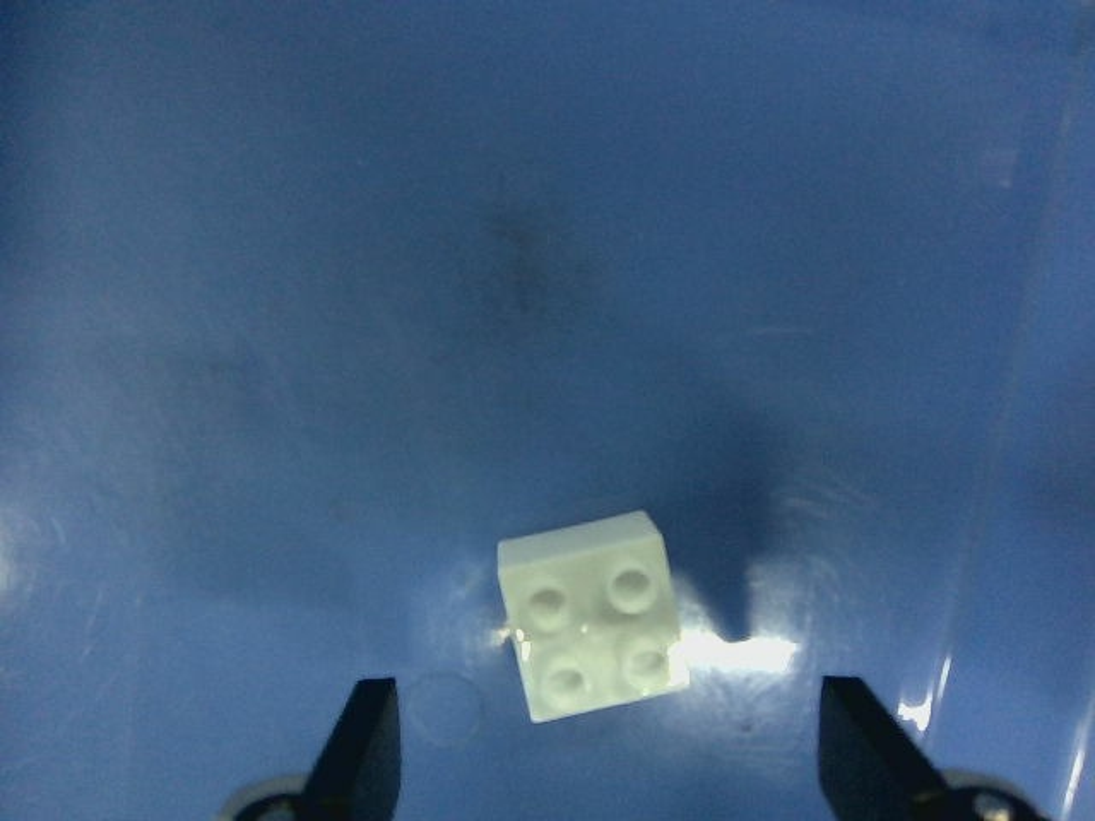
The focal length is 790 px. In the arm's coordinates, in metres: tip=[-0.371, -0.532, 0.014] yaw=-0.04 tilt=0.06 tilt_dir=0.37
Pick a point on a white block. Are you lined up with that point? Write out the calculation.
White block: at (596, 616)
Going straight down, the gripper lands at: (613, 698)
Error right in the picture ≈ -0.004 m
Error up in the picture ≈ 0.018 m
Picture right, in the arm's axes = (cos(yaw), sin(yaw)) = (cos(-0.04), sin(-0.04)) = (0.999, -0.040)
Picture up, in the arm's axes = (-sin(yaw), cos(yaw)) = (0.040, 0.999)
Move = error right * picture right + error up * picture up = -0.004 * (0.999, -0.040) + 0.018 * (0.040, 0.999) = (-0.003, 0.018) m
Target = tip + move = (-0.371, -0.532) + (-0.003, 0.018) = (-0.374, -0.514) m
Length of the move = sqrt((-0.003)^2 + 0.018^2) = 0.018 m
Lined up (within 0.02 m)? 0.018 < 0.02, so yes
